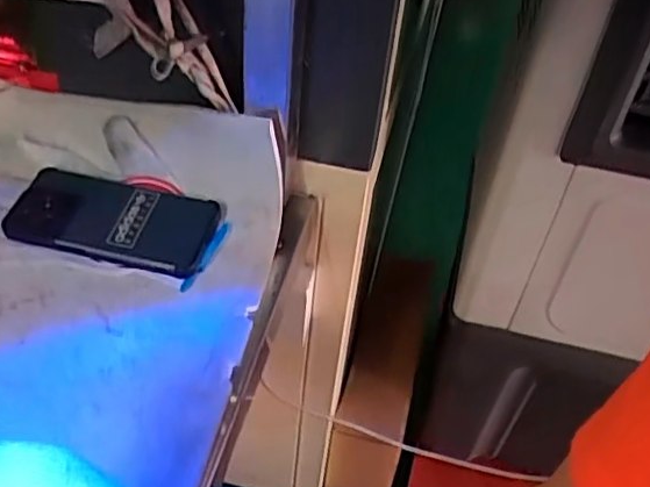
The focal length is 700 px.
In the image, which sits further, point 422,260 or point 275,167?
point 422,260

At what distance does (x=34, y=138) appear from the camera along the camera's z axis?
63.3 cm

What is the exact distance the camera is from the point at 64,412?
1.566 feet

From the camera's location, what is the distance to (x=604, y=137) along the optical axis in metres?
0.643

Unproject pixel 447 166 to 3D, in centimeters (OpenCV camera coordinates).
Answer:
(22.3, -14.0, 127.7)

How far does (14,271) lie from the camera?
56.0 centimetres

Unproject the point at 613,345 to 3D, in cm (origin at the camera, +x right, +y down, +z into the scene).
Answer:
(34.5, 12.2, 83.7)

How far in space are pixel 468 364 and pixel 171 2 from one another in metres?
0.619

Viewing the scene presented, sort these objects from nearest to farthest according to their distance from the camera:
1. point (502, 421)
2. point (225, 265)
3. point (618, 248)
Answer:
point (225, 265) → point (618, 248) → point (502, 421)

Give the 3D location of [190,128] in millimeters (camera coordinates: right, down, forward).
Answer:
(-118, -100, 613)

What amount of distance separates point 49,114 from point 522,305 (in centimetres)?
56.3

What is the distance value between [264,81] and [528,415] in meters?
0.710

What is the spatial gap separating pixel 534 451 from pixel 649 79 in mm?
712

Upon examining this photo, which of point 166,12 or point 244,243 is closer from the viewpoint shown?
point 166,12

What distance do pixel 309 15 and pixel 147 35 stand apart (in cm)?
13.9

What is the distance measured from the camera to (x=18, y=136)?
63.0 centimetres

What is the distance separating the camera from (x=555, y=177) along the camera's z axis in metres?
0.714

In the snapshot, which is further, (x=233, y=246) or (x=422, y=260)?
(x=422, y=260)

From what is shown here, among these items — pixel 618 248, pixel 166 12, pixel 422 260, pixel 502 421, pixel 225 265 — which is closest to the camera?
pixel 166 12

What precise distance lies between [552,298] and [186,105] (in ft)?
1.572

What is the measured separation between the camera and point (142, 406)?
48.3 cm

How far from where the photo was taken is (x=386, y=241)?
1.326 metres

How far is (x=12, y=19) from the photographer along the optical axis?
0.558 metres
